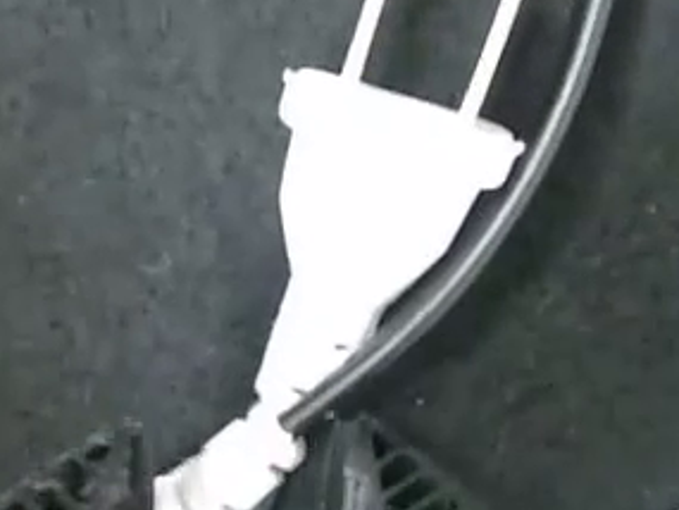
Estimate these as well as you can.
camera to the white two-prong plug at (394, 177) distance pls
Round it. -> around 12 cm
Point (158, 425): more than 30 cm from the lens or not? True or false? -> false
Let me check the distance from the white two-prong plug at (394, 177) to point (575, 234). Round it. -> around 2 cm
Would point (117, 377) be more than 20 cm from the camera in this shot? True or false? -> false
